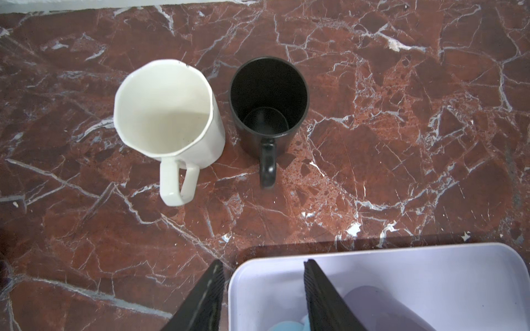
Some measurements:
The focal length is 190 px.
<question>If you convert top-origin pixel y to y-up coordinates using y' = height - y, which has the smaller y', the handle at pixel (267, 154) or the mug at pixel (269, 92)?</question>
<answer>the handle</answer>
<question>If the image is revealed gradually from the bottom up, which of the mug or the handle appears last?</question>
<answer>the mug</answer>
